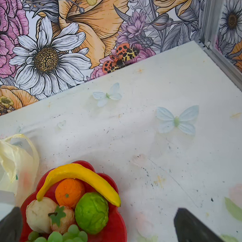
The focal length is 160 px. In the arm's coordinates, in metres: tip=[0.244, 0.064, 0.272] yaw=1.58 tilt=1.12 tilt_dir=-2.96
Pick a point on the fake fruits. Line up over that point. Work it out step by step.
Fake fruits: at (69, 196)
Spot straight below the gripper: (144, 237)
Offset right in the image ≈ -0.143 m
Offset up in the image ≈ 0.072 m
Image right, in the arm's axes = (cos(yaw), sin(yaw)) = (cos(1.58), sin(1.58)) = (-0.009, 1.000)
Image up, in the arm's axes = (-sin(yaw), cos(yaw)) = (-1.000, -0.009)
Move = offset right × image right + offset up × image up = -0.143 × (-0.009, 1.000) + 0.072 × (-1.000, -0.009) = (-0.071, -0.144) m
Goal = tip + move = (0.244, 0.064) + (-0.071, -0.144) = (0.173, -0.080) m
Distance to move = √((-0.071)² + (-0.144)²) = 0.161 m
Lined up already (within 0.02 m)? 0.161 ≥ 0.02, so no
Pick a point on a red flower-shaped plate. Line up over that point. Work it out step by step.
Red flower-shaped plate: at (117, 236)
Spot straight below the gripper: (144, 237)
Offset right in the image ≈ -0.044 m
Offset up in the image ≈ 0.001 m
Image right, in the arm's axes = (cos(yaw), sin(yaw)) = (cos(1.58), sin(1.58)) = (-0.009, 1.000)
Image up, in the arm's axes = (-sin(yaw), cos(yaw)) = (-1.000, -0.009)
Move = offset right × image right + offset up × image up = -0.044 × (-0.009, 1.000) + 0.001 × (-1.000, -0.009) = (-0.001, -0.044) m
Goal = tip + move = (0.244, 0.064) + (-0.001, -0.044) = (0.243, 0.020) m
Distance to move = √((-0.001)² + (-0.044)²) = 0.044 m
Lined up already (within 0.02 m)? 0.044 ≥ 0.02, so no
